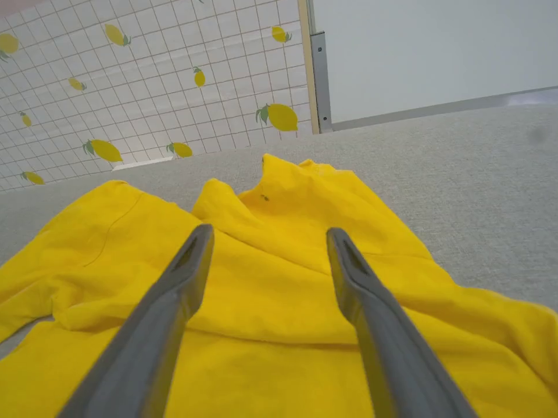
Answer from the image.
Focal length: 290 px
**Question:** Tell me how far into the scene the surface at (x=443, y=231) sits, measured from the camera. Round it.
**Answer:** 19 cm

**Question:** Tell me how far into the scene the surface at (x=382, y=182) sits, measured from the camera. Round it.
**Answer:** 24 cm

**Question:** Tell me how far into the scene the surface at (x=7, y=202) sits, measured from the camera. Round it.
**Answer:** 37 cm

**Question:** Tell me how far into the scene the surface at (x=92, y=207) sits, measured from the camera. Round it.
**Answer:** 24 cm

